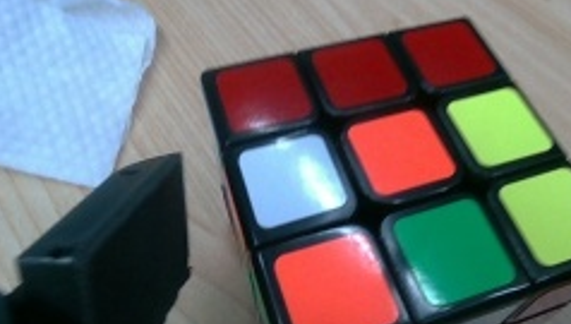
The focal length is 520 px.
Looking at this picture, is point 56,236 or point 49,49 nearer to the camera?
point 56,236

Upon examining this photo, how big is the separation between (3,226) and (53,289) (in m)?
0.090

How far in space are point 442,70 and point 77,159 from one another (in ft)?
0.353

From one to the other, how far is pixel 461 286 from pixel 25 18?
14.0 centimetres

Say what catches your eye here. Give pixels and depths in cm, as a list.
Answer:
- puzzle cube [399, 200]: 7.3 cm

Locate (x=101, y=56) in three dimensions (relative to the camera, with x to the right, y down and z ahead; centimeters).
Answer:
(-5.4, -3.1, 16.0)

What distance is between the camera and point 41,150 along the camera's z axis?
0.151 meters

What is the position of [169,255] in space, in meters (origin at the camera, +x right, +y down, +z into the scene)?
(-0.019, 0.016, 0.089)

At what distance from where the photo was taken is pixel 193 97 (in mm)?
165

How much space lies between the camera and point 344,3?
18.9 cm

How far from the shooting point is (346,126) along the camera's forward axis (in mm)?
79

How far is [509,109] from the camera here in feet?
0.265

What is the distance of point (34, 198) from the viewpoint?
0.482 ft

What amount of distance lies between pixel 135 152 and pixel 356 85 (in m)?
0.090

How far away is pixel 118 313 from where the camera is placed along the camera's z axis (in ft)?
0.238

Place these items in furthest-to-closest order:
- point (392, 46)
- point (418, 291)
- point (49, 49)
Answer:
1. point (49, 49)
2. point (392, 46)
3. point (418, 291)

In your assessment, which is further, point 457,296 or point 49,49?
point 49,49

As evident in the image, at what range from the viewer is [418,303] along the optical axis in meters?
0.066
